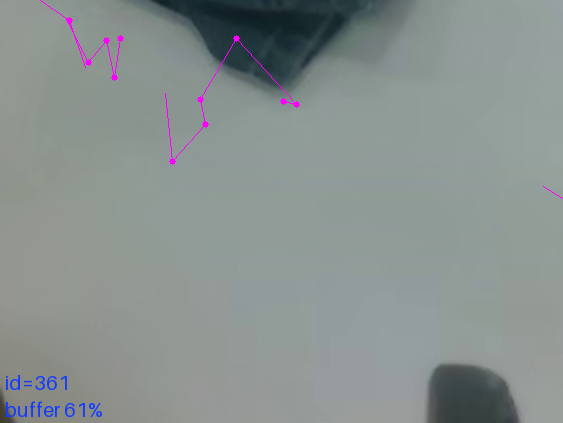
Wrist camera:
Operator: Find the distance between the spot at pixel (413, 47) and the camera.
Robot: 504 mm.
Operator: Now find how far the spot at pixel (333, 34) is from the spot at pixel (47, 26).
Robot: 141 mm.
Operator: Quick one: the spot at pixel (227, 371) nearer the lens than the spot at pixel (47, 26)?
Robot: Yes.
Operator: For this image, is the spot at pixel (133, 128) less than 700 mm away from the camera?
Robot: Yes.
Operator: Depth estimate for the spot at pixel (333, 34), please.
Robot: 503 mm.
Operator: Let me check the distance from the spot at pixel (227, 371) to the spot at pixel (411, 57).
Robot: 153 mm.
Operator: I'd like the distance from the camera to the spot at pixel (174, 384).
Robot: 462 mm.
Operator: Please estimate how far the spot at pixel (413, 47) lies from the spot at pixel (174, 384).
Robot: 172 mm.
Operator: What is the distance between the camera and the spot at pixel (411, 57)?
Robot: 502 mm.
